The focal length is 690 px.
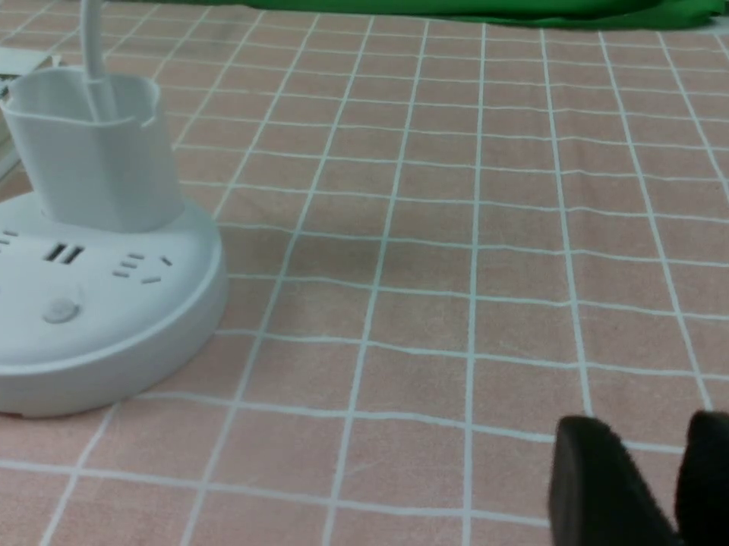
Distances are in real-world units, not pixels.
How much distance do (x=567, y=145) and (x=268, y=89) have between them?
0.220 metres

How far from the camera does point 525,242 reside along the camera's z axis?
1.216ft

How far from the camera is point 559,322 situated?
323 mm

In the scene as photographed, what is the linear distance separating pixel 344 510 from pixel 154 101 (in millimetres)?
187

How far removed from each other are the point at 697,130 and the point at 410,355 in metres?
0.289

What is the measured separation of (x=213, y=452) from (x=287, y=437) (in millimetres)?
29

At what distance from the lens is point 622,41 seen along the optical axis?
57.9 cm

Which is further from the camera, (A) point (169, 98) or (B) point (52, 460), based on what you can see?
(A) point (169, 98)

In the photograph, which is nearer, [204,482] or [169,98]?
[204,482]

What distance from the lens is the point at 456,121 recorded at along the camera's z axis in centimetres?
47.5

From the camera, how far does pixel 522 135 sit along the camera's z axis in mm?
459

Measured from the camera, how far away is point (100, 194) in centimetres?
31.5

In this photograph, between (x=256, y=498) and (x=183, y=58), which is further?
(x=183, y=58)

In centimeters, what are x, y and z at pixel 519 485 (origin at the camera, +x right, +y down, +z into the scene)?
(5.8, 8.0, 25.7)

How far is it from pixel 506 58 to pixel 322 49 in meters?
0.149

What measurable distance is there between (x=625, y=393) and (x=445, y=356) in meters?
0.079

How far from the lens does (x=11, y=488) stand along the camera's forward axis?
10.25 inches

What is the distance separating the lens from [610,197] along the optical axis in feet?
1.319

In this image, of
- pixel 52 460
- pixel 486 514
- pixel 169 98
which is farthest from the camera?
pixel 169 98

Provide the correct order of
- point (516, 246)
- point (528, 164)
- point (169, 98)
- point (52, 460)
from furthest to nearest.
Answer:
point (169, 98)
point (528, 164)
point (516, 246)
point (52, 460)

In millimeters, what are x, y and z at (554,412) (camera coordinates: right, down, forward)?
(79, 58, 283)

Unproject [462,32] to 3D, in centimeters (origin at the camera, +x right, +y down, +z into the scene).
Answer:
(8.4, -20.7, 59.4)

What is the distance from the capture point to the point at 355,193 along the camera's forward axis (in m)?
0.408
